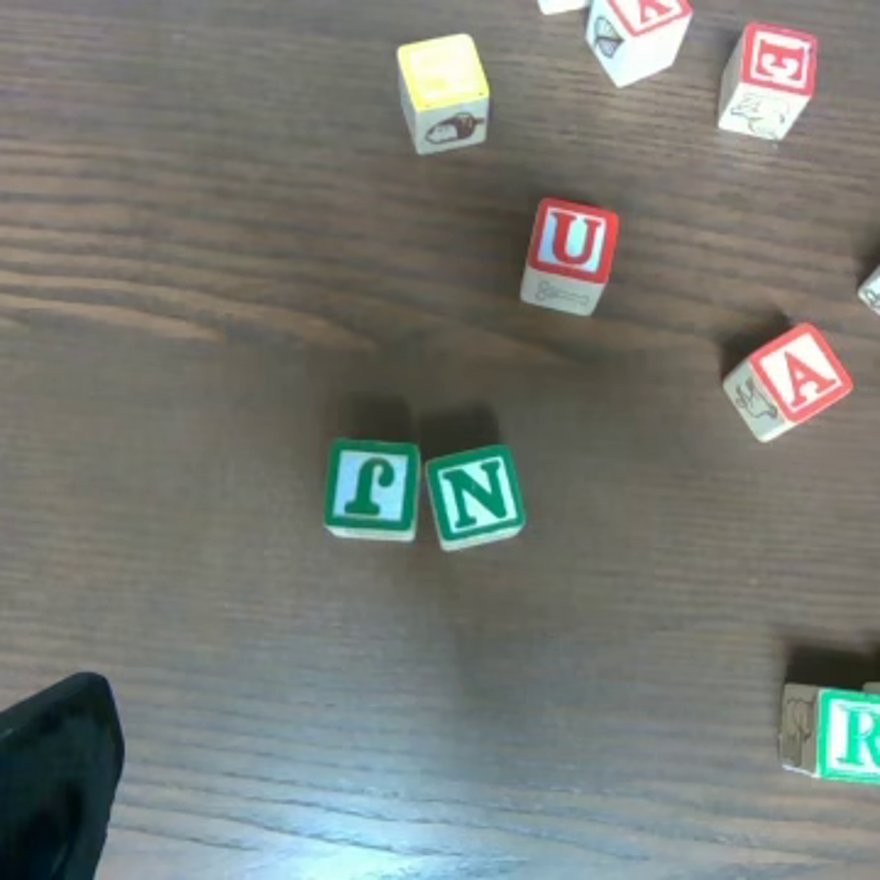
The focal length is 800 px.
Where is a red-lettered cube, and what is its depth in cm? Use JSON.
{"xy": [788, 380], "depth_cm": 28.6}
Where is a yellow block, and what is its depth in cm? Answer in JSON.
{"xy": [441, 69], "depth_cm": 30.5}
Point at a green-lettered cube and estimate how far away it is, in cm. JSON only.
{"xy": [377, 468], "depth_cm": 26.8}
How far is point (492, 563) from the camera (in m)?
0.294
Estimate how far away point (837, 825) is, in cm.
28.2
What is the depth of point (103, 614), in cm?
28.1
